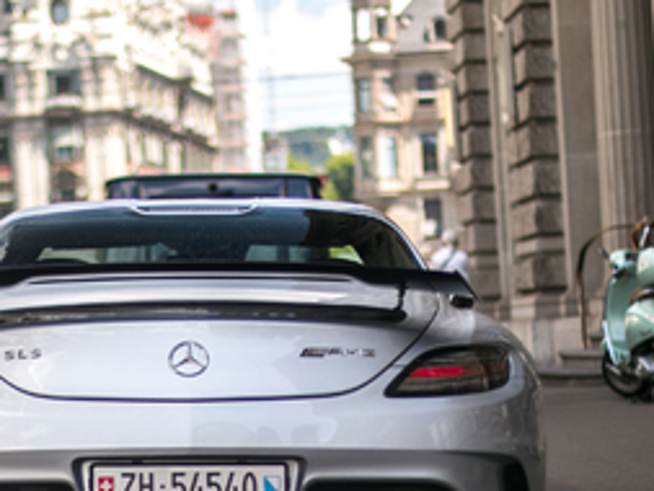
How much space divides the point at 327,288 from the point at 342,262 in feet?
1.37

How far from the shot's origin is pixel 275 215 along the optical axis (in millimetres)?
6729

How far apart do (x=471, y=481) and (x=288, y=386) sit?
1.99ft

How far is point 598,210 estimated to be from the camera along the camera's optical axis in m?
21.7

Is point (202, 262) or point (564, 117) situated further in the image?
point (564, 117)

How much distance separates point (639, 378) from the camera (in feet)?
48.3

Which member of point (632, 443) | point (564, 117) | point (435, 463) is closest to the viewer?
point (435, 463)

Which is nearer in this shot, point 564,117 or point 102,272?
point 102,272

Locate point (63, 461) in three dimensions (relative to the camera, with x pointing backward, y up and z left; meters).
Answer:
(-5.17, -0.61, 0.74)

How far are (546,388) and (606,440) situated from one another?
25.4ft

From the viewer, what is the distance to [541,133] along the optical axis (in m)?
22.7

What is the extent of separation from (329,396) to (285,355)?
0.17 meters

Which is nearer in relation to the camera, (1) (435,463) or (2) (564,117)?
(1) (435,463)

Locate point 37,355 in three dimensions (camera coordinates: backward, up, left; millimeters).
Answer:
(-5285, -316, 834)

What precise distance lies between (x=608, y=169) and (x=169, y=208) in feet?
43.1

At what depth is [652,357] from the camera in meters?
14.6

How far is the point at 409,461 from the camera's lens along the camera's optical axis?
5243 millimetres

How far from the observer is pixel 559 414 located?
14395mm

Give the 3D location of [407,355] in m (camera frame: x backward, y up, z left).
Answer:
(-5.36, -0.32, -0.23)

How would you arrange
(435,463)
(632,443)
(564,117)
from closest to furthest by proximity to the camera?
1. (435,463)
2. (632,443)
3. (564,117)

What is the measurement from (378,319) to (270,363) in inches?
14.2

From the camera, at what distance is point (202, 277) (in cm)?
555

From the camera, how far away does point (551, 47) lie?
74.3 feet
